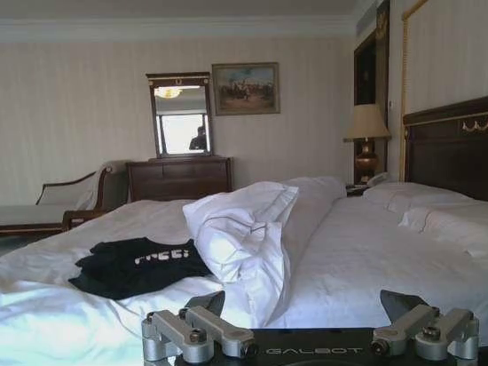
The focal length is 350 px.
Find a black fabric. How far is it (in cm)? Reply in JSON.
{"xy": [124, 268], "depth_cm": 105.9}
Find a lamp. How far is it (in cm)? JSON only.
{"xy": [366, 124], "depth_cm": 303.0}
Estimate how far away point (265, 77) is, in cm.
418.4
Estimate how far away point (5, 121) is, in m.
4.07
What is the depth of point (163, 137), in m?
4.21
